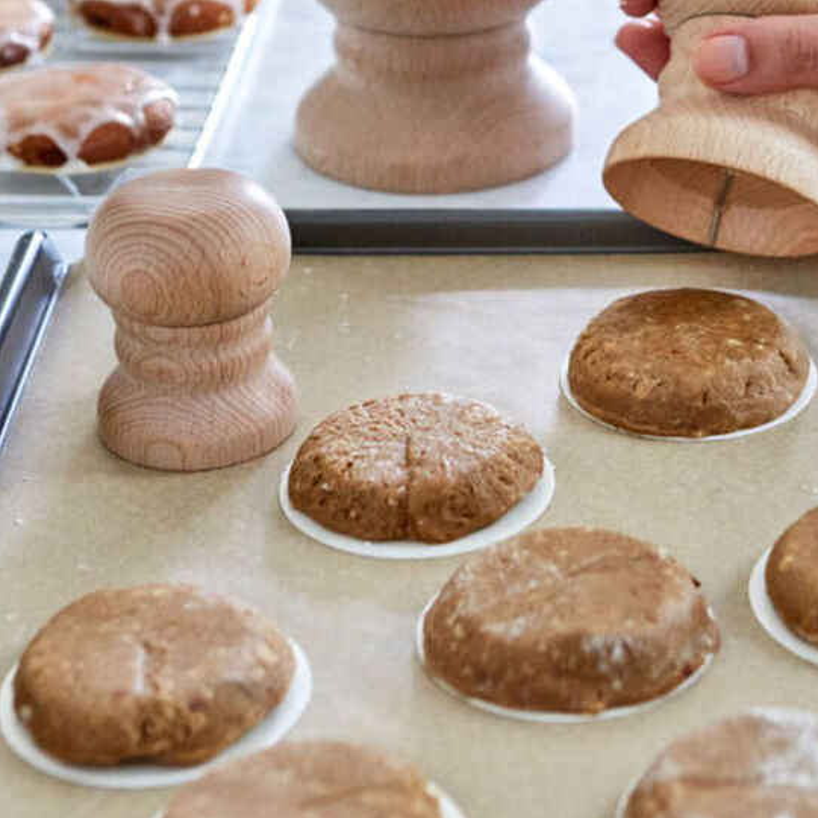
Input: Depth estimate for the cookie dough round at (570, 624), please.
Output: Somewhere near 695 mm.
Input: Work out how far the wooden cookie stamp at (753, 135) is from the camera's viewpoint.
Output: I'd estimate 777 mm.
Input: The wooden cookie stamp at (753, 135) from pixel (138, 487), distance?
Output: I'd say 182 mm.
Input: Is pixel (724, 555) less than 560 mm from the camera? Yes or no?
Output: No
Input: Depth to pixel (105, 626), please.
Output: Pixel (105, 626) sits about 699 mm away.
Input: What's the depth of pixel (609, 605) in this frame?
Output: About 702 mm.
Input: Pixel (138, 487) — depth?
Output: Roughly 774 mm from the viewpoint.
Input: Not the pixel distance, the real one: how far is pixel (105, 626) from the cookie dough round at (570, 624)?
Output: Roughly 108 mm in a straight line.
